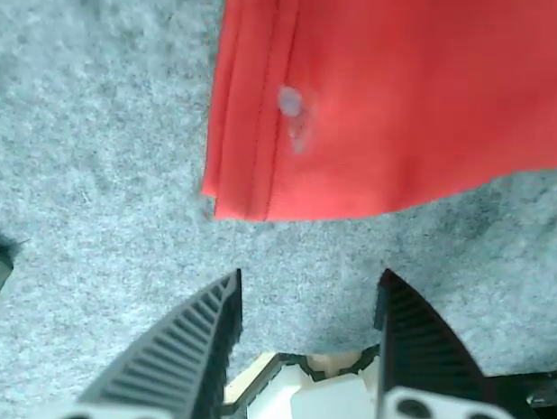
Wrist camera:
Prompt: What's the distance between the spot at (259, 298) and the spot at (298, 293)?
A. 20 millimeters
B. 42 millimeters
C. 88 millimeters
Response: A. 20 millimeters

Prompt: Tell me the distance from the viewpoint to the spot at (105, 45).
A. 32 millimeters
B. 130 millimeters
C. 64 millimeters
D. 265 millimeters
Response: B. 130 millimeters

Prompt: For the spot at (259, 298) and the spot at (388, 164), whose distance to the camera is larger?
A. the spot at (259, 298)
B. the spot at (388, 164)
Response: A. the spot at (259, 298)

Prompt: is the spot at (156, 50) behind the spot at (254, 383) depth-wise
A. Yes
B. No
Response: B. No

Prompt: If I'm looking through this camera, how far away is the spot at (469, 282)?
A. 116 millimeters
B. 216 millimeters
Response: B. 216 millimeters

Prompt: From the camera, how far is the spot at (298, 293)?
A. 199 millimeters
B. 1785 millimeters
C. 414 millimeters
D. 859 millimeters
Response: A. 199 millimeters

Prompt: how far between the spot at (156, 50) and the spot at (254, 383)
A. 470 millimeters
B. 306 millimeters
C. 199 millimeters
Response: C. 199 millimeters

